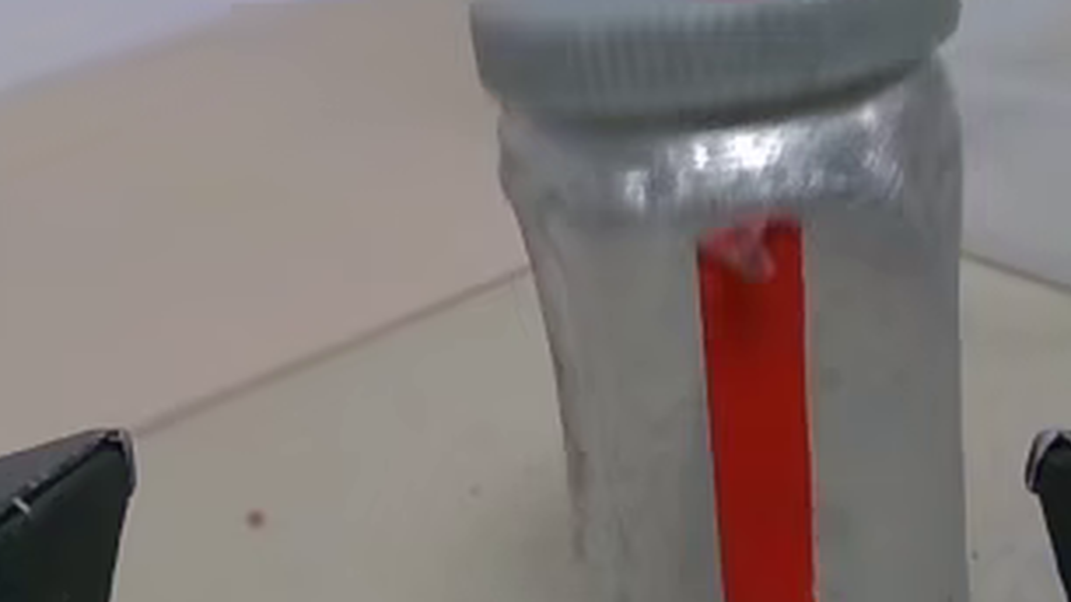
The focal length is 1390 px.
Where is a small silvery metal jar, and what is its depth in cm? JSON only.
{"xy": [729, 131], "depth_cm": 13.1}
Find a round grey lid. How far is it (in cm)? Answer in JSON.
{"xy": [740, 8], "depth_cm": 12.7}
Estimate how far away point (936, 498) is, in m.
0.155
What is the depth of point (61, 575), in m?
0.087
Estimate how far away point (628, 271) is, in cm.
14.0
